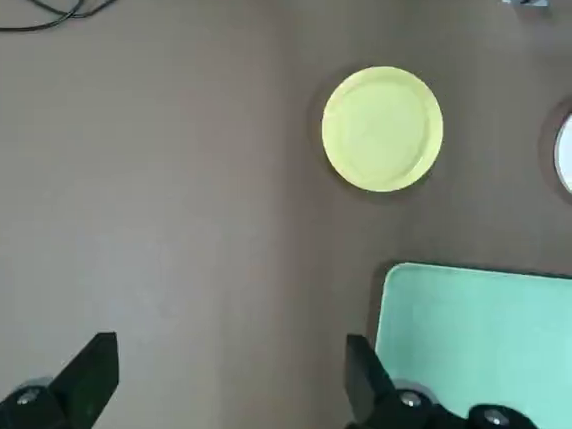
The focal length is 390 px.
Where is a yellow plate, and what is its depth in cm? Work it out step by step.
Position in the image: (383, 114)
Edges: (382, 67), (382, 191)
Apparent size = 191 - 67 = 124 px
Real size ≈ 18.5 cm
Depth = focal length · real size / apparent size = 390 · 18.5 / 124 = 58.2 cm
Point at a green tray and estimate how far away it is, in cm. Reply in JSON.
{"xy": [480, 336], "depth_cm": 62.4}
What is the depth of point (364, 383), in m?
0.11
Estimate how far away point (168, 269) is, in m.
0.59
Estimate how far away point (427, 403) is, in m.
0.09
